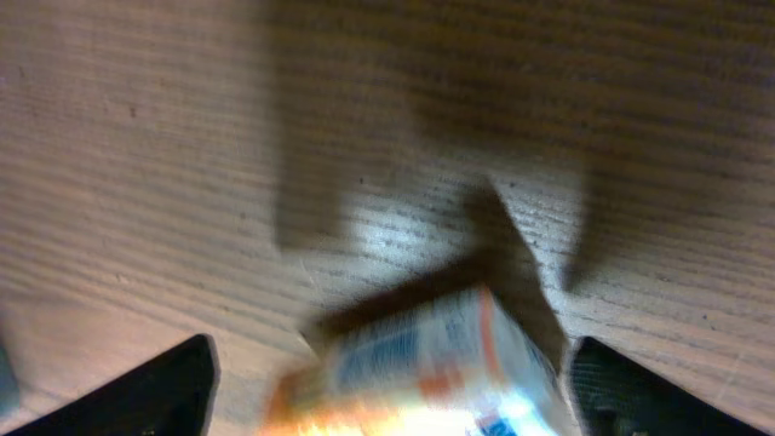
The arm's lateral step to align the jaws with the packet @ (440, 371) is 1.3 cm right.
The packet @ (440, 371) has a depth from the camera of 9.6 cm.
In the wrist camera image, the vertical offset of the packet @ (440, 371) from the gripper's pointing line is 0.4 cm down.
